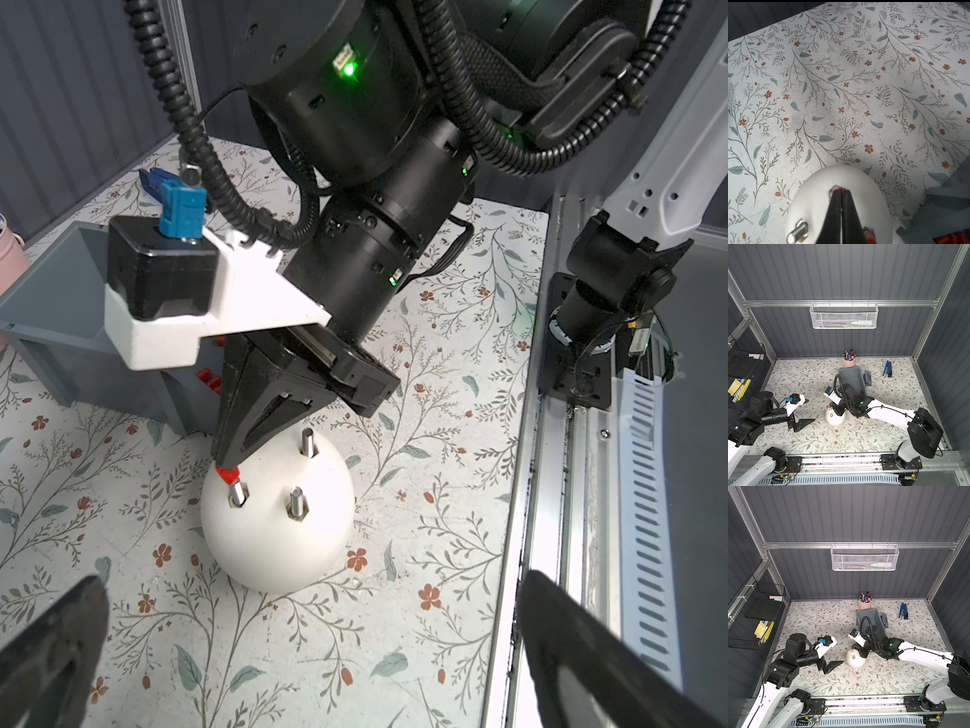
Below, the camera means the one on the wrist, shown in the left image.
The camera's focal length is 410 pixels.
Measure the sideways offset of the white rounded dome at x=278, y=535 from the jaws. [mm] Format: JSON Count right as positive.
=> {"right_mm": -18}
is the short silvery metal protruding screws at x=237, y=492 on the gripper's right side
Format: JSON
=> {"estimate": false}
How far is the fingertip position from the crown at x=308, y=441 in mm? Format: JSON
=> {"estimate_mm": 188}
